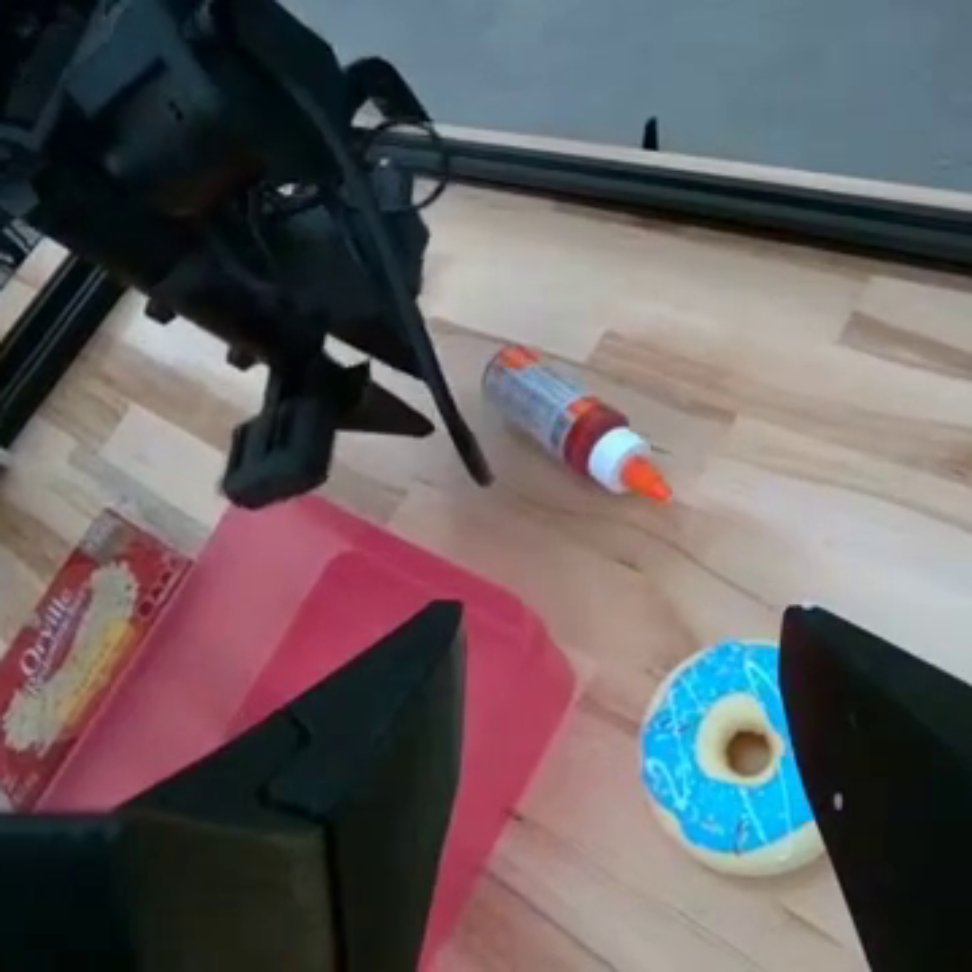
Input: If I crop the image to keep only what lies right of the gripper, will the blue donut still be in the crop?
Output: Yes.
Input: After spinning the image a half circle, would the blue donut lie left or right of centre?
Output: Left.
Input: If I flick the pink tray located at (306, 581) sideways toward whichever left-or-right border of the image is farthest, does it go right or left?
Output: Right.
